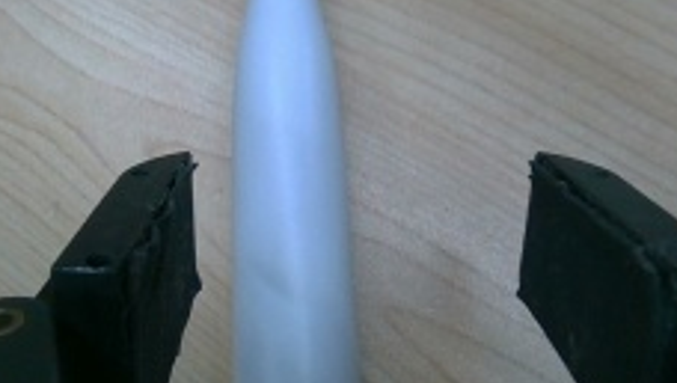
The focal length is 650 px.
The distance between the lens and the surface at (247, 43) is 148 mm.
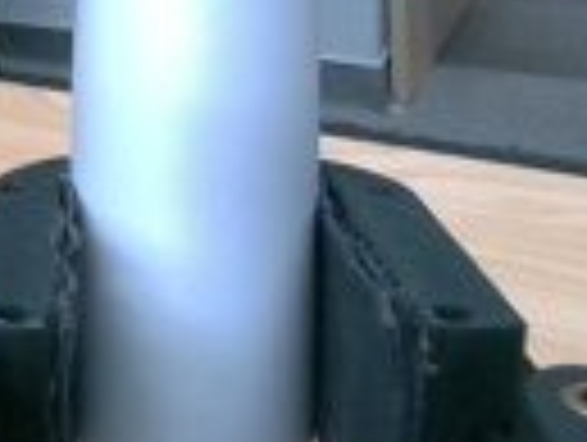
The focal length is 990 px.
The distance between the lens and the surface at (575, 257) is 361 mm.
